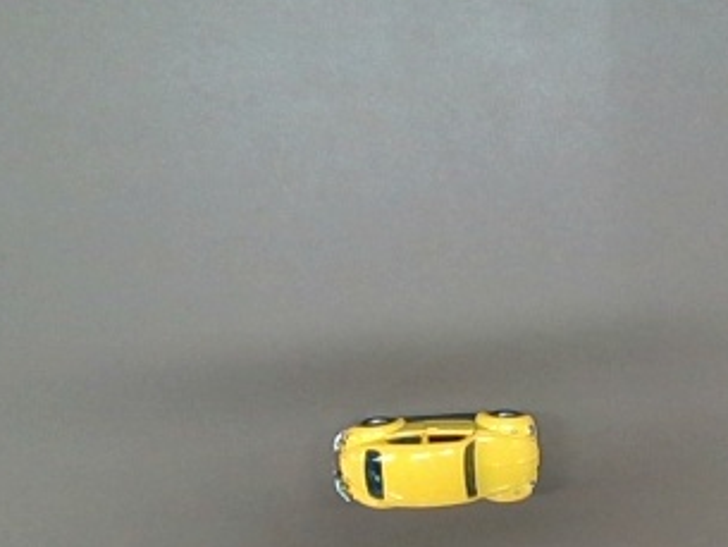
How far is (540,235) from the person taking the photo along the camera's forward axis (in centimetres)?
48.3

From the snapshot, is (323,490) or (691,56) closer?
(691,56)

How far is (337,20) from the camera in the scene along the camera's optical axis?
481mm

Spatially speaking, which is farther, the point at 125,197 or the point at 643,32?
the point at 125,197

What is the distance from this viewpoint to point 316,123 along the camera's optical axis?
0.487 meters

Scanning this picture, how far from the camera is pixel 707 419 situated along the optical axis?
1.589 feet

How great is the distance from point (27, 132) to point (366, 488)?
24.9cm

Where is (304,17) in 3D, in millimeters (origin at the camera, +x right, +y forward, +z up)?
(-28, 482, 126)

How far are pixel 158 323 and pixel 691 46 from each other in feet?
1.019

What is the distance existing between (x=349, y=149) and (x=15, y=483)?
257 mm

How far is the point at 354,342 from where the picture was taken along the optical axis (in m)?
0.497

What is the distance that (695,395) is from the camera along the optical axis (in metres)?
0.484

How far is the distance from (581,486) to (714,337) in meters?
0.109

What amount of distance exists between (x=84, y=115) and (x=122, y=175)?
0.112ft

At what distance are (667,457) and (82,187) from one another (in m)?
0.341

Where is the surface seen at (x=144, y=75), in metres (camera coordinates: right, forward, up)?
(-0.108, 0.491, 0.097)

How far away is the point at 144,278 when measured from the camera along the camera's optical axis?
50.2cm

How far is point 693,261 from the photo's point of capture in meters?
0.477

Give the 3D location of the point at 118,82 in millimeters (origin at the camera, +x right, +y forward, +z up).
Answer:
(-121, 493, 94)

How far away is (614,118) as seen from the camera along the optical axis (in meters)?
0.474

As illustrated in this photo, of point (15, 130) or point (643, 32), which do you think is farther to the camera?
point (15, 130)
